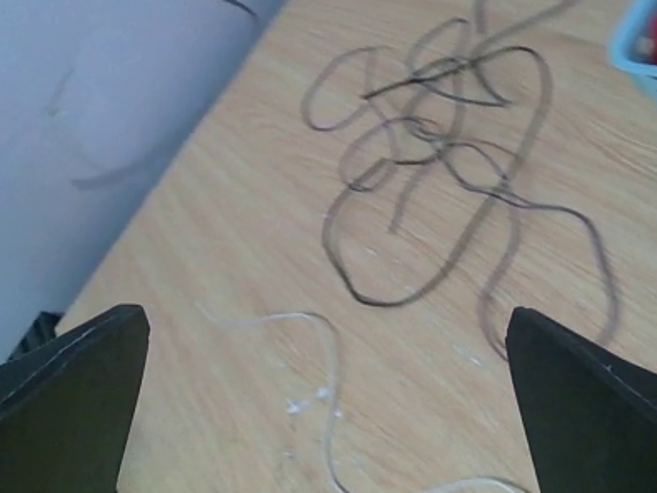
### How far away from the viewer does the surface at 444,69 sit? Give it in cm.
53.4 cm

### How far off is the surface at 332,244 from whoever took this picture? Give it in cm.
53.6 cm

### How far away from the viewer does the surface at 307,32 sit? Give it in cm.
69.7 cm

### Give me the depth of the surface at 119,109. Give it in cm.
76.8 cm

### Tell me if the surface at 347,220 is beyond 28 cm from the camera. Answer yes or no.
Yes

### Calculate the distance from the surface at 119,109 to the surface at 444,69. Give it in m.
0.418 m

